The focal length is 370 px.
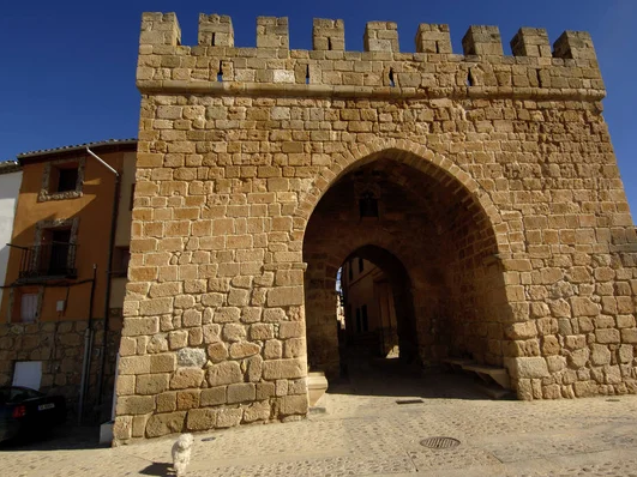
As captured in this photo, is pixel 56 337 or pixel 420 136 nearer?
pixel 420 136

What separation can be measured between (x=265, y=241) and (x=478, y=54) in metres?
4.85

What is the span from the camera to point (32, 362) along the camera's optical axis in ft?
30.5

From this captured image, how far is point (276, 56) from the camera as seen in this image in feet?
19.4

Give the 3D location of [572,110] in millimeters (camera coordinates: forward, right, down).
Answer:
(6202, 4357, -2187)

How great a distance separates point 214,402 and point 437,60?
6194mm

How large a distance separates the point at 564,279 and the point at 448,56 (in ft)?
13.3

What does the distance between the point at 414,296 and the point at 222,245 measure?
4533 millimetres

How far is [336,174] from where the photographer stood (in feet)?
18.3

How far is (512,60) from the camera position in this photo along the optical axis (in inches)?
247

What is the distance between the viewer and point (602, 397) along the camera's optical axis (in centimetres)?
505

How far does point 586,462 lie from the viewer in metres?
3.06

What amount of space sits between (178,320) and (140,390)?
2.97ft

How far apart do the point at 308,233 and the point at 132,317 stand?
3956 millimetres

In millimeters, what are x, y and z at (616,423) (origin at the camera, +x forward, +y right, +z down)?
(3939, 3249, 2023)

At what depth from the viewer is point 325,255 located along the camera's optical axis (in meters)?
7.87

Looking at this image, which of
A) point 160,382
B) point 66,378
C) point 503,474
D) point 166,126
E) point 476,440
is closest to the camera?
point 503,474

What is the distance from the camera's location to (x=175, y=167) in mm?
5431

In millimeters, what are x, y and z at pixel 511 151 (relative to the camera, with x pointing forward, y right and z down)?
(5916, 3140, -1413)

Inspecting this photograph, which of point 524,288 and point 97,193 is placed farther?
point 97,193

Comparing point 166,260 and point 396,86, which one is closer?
point 166,260

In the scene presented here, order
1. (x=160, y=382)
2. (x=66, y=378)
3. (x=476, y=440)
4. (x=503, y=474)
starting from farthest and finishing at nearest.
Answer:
(x=66, y=378) > (x=160, y=382) > (x=476, y=440) > (x=503, y=474)

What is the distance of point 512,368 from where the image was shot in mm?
5204
